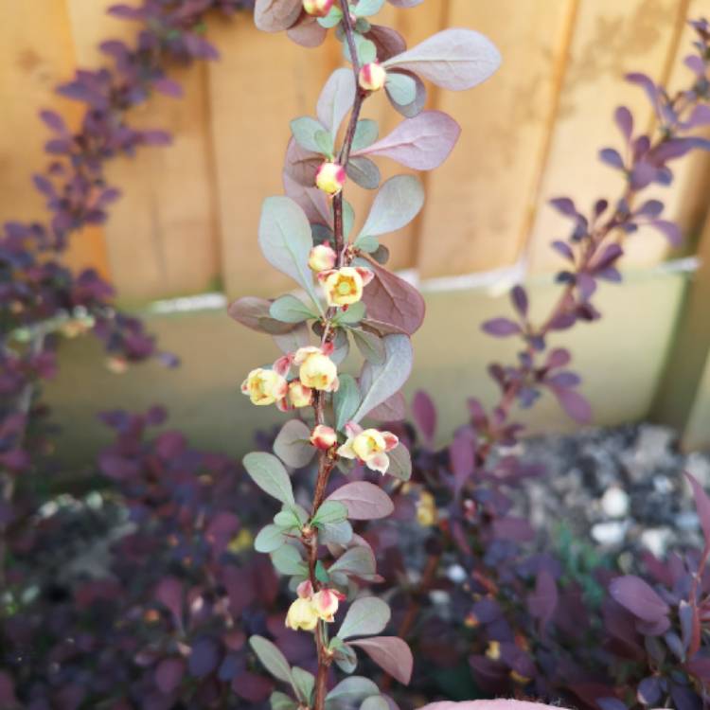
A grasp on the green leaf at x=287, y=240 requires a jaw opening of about 1 centimetre.
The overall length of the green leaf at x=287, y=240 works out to 2 centimetres.
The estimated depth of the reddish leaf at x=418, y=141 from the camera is 25 centimetres.
